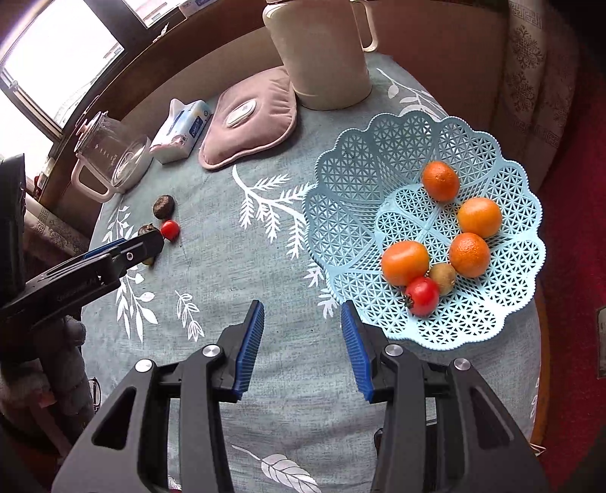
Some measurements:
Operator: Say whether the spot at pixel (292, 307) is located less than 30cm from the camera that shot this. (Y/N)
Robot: Y
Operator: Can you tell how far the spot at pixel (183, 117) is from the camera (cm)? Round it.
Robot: 36cm
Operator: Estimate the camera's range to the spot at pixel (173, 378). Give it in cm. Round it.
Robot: 7cm
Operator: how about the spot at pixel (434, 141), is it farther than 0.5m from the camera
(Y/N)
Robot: N
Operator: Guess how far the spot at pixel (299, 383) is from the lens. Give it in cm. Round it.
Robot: 19cm
